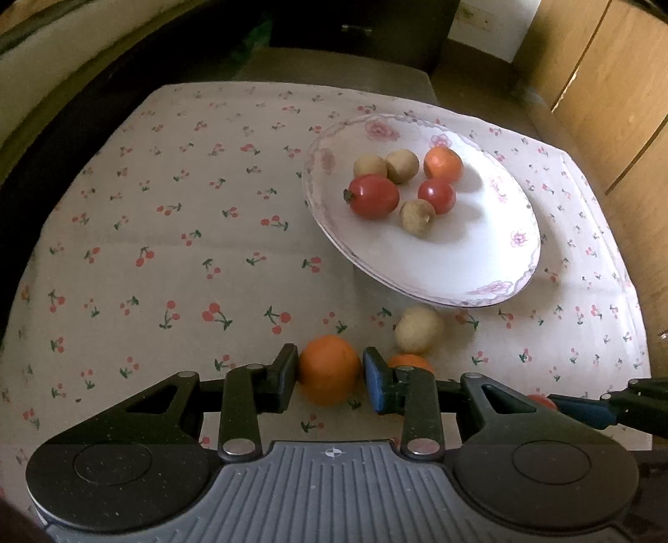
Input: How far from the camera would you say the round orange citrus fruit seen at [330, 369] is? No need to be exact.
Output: Approx. 14 centimetres.
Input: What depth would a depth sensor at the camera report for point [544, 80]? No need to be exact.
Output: Approx. 80 centimetres.
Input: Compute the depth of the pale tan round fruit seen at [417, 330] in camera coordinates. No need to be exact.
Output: Approx. 17 centimetres.
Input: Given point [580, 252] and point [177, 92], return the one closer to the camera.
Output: Point [580, 252].
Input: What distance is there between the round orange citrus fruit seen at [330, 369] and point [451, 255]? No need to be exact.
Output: Approx. 13 centimetres.
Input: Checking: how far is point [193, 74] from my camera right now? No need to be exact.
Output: Approx. 40 centimetres.
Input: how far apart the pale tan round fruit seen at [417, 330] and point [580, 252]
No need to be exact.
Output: Approx. 23 centimetres.
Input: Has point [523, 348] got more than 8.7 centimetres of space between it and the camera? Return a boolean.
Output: True
